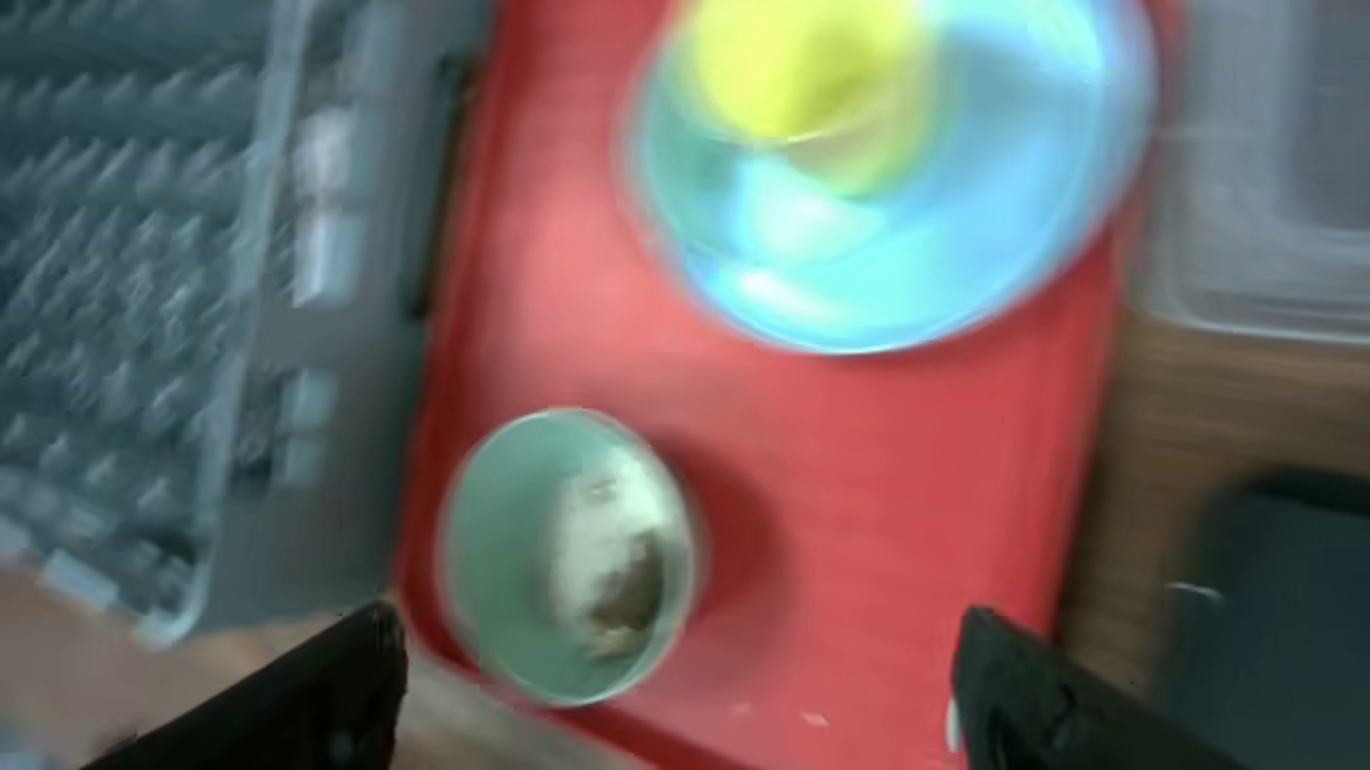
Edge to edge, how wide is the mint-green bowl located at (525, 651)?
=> About 12.1cm.
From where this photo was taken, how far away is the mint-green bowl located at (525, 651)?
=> Close to 31.4cm.
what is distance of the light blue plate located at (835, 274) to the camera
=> I'd estimate 28.8cm.
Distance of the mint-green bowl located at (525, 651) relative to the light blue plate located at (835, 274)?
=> Somewhere around 21.6cm.
